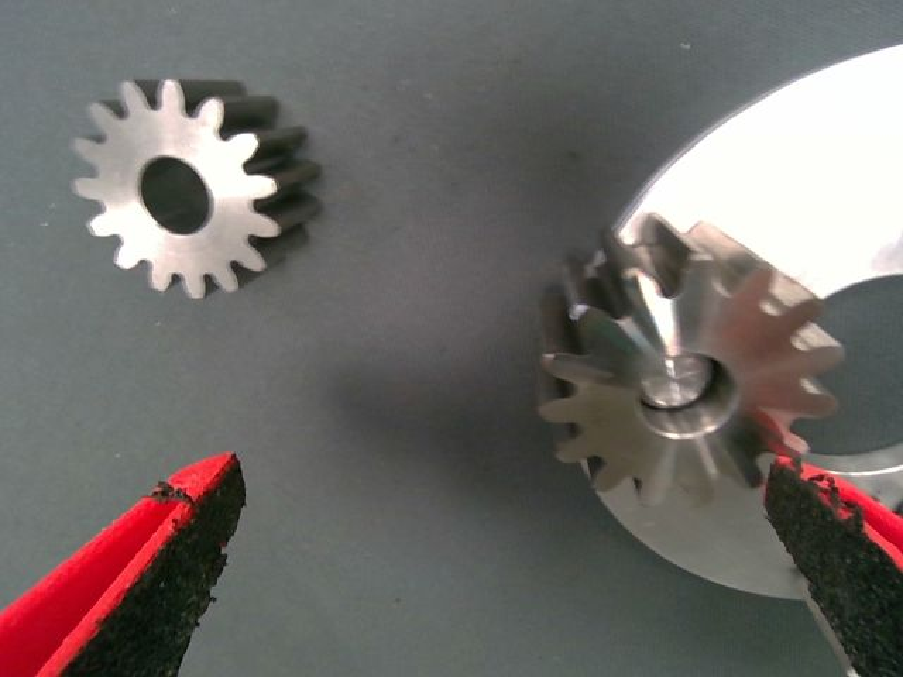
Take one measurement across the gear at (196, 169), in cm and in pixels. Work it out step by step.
Actual size ~ 4.1 cm
Endpoints: (196, 81), (196, 296)
Apparent size = 296 - 81 = 215 px
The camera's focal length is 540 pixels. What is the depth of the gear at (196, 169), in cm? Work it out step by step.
Distance from the camera = focal length * actual size / apparent size = 540 * 4.1 / 215 = 10.3 cm
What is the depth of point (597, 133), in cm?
11.0
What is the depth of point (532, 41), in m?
0.105
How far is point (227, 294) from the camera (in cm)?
13.4
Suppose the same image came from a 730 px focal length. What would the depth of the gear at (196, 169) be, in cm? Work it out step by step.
Distance from the camera = focal length * actual size / apparent size = 730 * 4.1 / 215 = 13.9 cm
